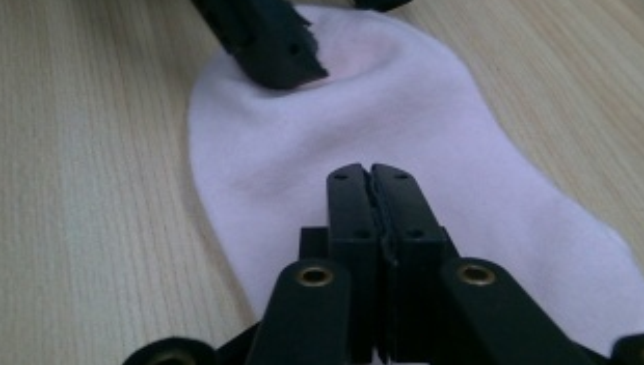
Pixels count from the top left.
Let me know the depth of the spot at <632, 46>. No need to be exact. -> ~15 centimetres.
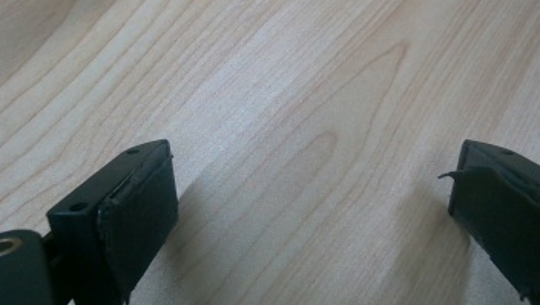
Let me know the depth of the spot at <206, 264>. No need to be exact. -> ~9 centimetres.
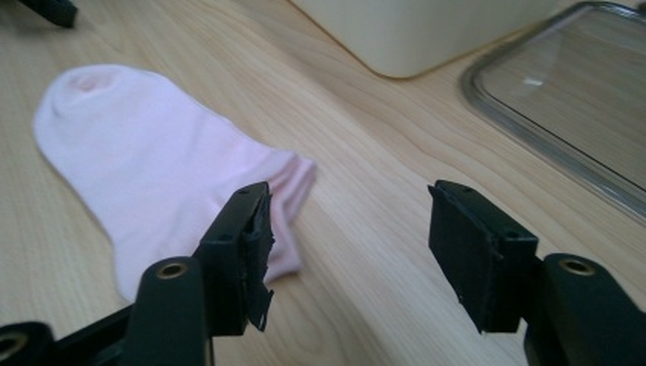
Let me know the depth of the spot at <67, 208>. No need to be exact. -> ~17 centimetres.
